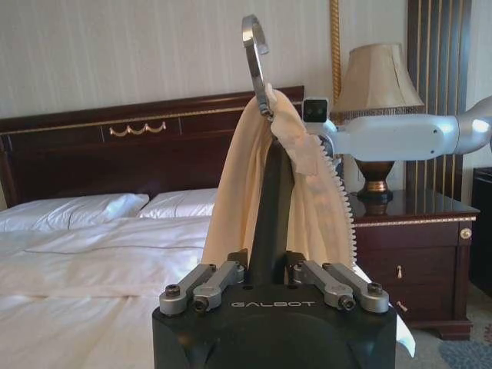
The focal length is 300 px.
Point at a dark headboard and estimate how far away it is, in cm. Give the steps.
Position in the image: (62, 154)
Opposite edges: (123, 106), (132, 191)
Size in the image = sqrt((132 - 123)^2 + (191 - 106)^2) = 85 px
True size ≈ 51.4 cm
Depth = focal length * true size / size in the image = 300 * 51.4 / 85 = 181.4 cm
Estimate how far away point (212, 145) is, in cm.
176.7
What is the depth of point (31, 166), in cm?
189.4
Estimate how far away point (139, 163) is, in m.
1.829
